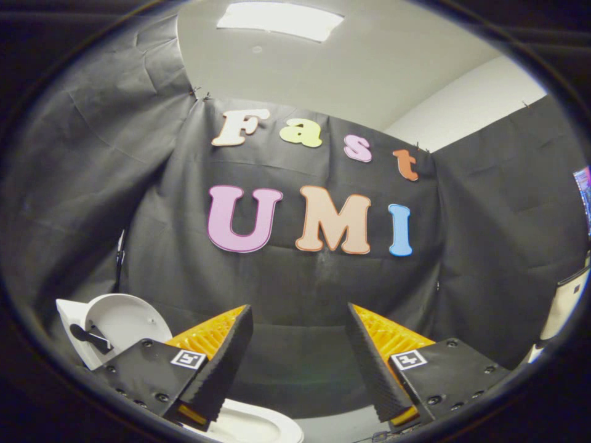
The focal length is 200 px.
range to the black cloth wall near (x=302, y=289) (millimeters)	727
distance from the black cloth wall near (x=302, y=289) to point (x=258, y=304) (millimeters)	179
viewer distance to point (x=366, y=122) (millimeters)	2217
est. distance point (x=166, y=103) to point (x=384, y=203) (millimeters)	1319
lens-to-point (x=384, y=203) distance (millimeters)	930
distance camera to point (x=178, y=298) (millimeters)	616
